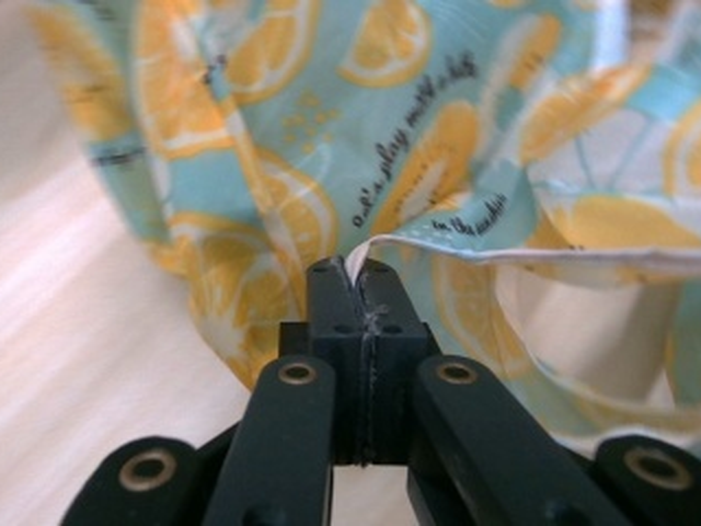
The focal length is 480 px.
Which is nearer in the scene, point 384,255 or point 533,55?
point 384,255

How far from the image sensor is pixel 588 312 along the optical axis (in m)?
0.17

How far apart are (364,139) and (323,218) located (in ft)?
0.10

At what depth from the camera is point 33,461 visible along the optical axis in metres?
0.14

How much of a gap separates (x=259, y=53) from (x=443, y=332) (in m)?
0.10

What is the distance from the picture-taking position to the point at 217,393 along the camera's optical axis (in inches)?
5.99

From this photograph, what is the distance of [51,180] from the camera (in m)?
0.19

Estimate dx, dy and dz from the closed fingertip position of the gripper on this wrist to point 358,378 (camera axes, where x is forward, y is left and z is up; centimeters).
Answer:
(-3.2, -0.1, -1.3)

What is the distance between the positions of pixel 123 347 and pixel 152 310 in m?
0.02

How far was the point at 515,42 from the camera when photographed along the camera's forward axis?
16.4 cm

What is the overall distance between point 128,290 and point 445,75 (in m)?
0.13

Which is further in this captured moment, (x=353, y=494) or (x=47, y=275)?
(x=47, y=275)

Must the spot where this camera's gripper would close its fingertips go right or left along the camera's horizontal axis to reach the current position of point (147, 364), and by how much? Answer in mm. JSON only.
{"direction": "left", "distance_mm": 69}

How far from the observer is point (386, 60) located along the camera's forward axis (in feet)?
0.51

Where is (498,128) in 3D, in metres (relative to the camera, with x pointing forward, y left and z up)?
(0.166, -0.050, 0.046)

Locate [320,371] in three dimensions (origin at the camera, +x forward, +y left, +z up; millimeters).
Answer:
(72, 5, -17)

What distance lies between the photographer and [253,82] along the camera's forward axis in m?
0.15

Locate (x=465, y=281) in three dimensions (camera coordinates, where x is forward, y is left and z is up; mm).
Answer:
(144, -34, -6)

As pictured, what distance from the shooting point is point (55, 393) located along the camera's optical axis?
0.15m

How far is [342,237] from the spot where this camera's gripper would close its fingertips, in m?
0.03

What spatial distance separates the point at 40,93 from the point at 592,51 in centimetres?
23.6

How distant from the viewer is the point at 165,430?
146 mm

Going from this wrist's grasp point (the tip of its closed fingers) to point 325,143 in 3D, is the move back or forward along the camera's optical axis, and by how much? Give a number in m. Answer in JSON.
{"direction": "forward", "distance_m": 0.040}

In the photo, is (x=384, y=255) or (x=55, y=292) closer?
(x=384, y=255)

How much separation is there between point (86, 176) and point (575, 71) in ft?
0.63
